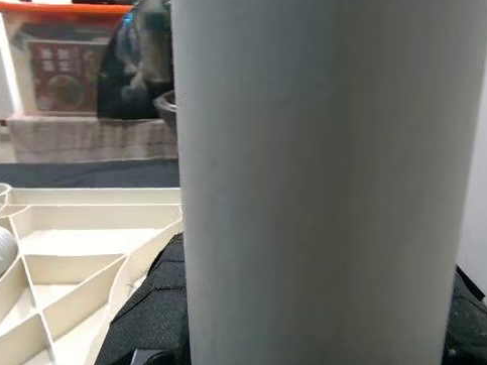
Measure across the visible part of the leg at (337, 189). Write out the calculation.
True size ≈ 4.1 cm
Opposite edges: (181, 189), (466, 189)
Size in pixels = 466 − 181 = 285 px
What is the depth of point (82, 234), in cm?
45.9
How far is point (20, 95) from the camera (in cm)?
99.1
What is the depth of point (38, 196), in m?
0.50
